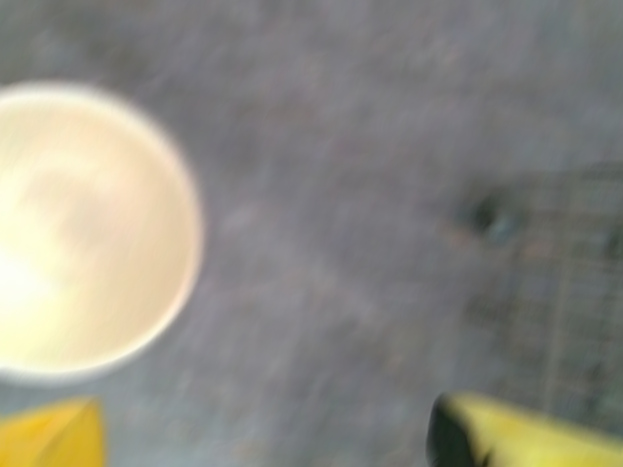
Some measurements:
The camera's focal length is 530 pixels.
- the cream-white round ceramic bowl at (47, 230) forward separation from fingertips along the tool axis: 16.0 cm
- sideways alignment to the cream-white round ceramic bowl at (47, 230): Left: 10.6 cm
